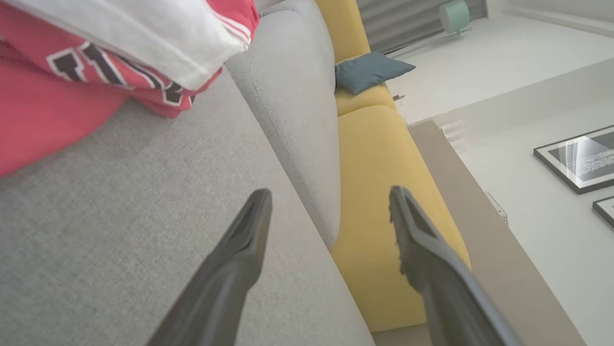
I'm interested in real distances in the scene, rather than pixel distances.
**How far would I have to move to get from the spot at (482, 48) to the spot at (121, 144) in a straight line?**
312.5 centimeters

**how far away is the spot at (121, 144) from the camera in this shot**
20.5 centimeters

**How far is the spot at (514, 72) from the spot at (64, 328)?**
255.6 centimeters

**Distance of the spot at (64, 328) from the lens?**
14.7 centimeters

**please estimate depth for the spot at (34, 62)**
14.1 centimeters

